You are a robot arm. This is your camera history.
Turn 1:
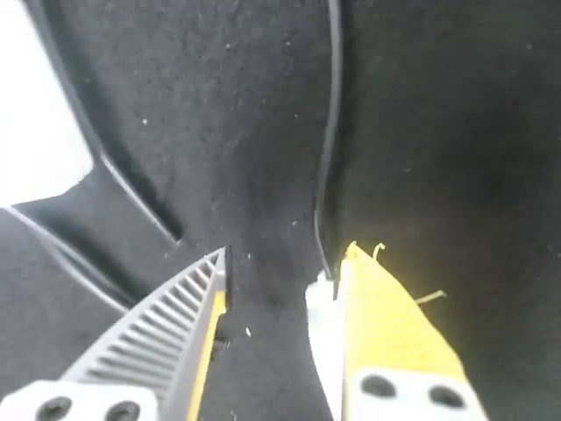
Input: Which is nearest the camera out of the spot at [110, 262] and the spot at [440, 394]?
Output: The spot at [440, 394].
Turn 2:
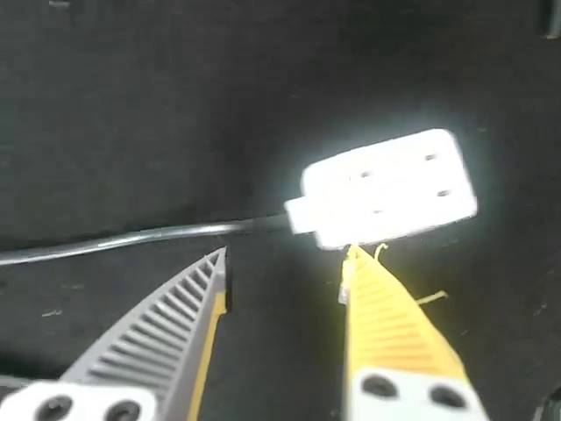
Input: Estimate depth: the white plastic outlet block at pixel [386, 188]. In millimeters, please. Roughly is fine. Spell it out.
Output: One hundred seventeen millimetres.
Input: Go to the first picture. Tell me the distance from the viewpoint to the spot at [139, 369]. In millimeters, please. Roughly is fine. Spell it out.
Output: Eighty-two millimetres.
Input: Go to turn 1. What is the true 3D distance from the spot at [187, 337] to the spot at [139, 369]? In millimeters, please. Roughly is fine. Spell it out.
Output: Thirteen millimetres.
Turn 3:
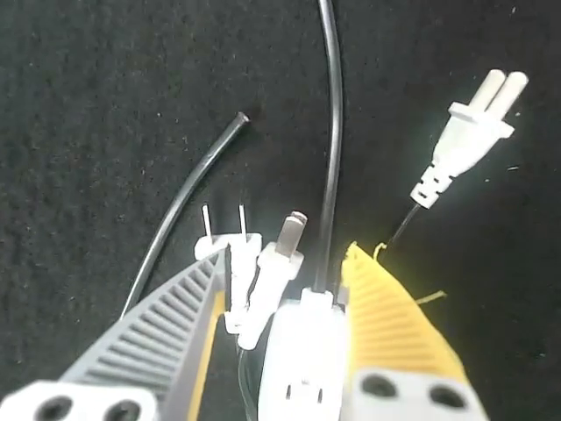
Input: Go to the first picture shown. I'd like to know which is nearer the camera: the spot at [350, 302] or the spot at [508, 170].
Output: The spot at [350, 302].
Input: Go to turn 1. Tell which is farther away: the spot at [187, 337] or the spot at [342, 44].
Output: The spot at [342, 44].
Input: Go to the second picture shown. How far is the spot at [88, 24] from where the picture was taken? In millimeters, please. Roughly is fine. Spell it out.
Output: One hundred thirty-nine millimetres.
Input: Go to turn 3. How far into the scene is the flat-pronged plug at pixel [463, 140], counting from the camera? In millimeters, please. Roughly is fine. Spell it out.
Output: One hundred forty millimetres.
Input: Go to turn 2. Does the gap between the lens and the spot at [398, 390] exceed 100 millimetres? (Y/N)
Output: N.
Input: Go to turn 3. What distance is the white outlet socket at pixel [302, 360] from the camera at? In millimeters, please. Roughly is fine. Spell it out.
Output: One hundred thirty-four millimetres.
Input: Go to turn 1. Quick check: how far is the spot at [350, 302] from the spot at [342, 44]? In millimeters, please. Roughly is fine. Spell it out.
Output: Seventy-three millimetres.
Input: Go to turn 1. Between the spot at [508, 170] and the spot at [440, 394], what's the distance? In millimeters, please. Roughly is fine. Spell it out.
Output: Eighty-seven millimetres.
